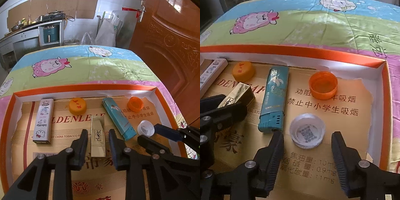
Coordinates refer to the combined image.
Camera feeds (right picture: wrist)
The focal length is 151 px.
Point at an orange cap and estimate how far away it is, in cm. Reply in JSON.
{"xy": [323, 85], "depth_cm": 15.7}
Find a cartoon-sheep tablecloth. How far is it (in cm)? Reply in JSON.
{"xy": [336, 27], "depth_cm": 24.0}
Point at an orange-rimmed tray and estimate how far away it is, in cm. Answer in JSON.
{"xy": [387, 100], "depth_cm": 11.9}
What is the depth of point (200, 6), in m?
1.668
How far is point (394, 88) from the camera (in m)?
0.159
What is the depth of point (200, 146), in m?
0.065
